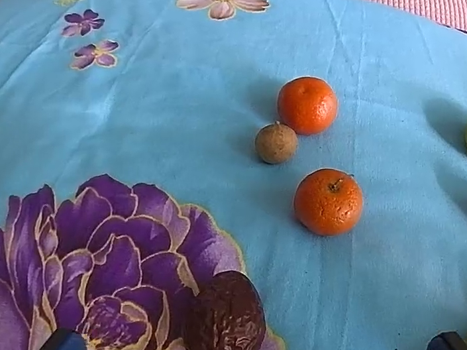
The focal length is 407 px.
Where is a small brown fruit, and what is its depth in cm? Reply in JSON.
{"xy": [276, 144], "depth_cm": 23.4}
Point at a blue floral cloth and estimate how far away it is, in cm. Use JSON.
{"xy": [147, 91], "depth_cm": 27.5}
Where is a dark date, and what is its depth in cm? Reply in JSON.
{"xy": [224, 320], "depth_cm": 15.8}
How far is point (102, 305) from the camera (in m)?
0.18
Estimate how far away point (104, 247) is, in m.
0.20
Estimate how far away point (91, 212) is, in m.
0.21
